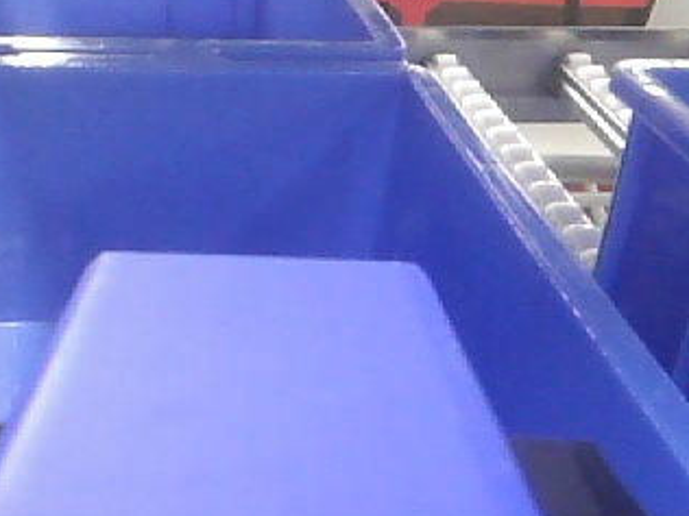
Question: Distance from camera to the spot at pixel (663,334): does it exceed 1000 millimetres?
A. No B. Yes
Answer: A.

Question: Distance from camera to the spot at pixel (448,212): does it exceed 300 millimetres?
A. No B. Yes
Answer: B.

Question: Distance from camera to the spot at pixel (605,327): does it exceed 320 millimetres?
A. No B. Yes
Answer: B.

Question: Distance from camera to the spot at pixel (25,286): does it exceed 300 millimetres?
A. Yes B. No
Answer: A.

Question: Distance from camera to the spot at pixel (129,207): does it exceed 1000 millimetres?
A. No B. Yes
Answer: A.

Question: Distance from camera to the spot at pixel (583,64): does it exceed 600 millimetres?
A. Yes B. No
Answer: A.

